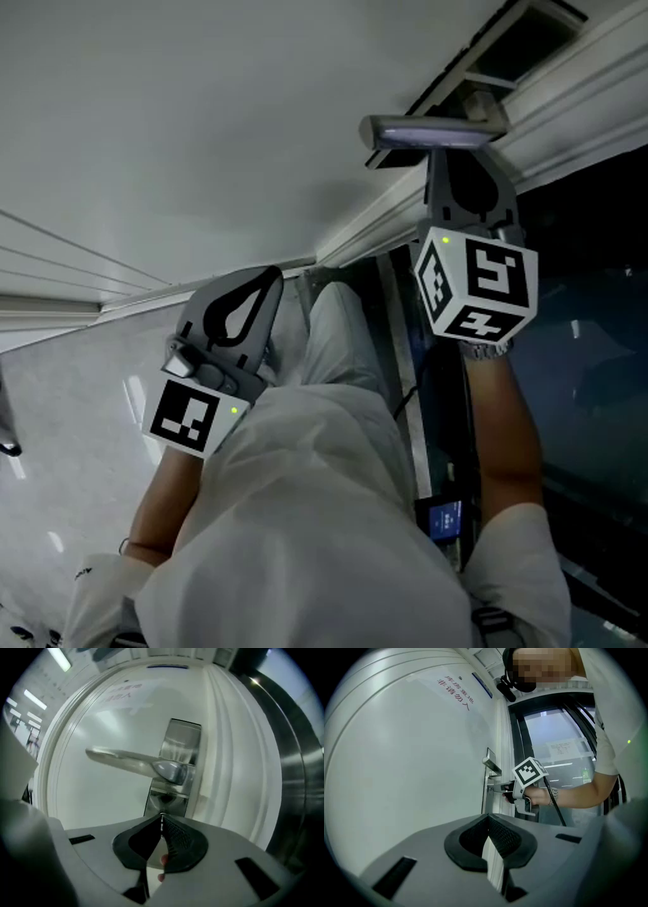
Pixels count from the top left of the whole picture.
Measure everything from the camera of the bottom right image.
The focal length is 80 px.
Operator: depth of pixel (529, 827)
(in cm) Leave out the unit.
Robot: 6.8
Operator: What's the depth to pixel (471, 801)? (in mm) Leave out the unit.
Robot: 243
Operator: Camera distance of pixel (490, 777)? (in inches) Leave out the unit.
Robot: 13.3
